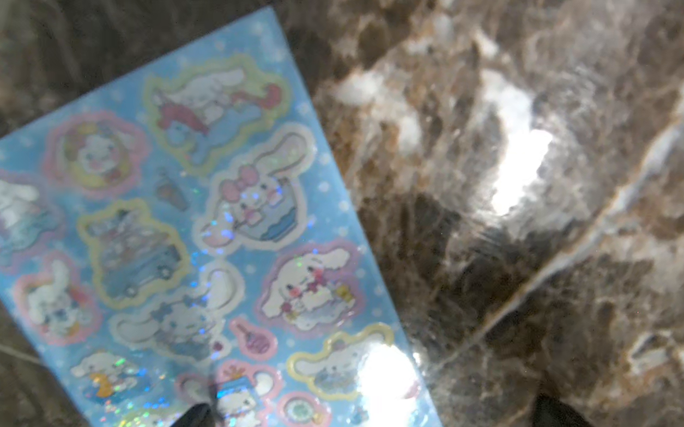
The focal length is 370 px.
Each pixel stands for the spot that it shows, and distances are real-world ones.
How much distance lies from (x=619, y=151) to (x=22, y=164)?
0.122m

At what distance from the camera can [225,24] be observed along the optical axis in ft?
0.227

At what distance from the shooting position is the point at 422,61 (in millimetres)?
67

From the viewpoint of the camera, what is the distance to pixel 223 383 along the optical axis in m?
0.097

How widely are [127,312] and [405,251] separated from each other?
0.067 metres

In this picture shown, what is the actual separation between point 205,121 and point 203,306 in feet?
0.133

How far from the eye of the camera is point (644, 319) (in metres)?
0.079

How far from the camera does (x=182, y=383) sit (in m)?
0.098

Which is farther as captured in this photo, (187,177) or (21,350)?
(21,350)

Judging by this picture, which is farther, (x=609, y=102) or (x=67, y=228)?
(x=67, y=228)

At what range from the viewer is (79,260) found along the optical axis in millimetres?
88

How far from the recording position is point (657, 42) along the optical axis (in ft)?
0.202

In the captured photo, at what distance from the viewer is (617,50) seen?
0.206 feet

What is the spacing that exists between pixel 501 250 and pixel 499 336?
0.021m

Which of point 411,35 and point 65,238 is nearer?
point 411,35

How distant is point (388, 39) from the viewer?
6.7cm

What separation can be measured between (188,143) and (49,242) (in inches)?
1.60

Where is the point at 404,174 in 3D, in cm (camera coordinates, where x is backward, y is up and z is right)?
(-7.4, 0.7, 1.3)

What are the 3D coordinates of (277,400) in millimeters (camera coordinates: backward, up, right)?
(-97, -45, -16)

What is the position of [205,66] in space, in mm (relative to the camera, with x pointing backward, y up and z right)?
(-72, 26, -25)
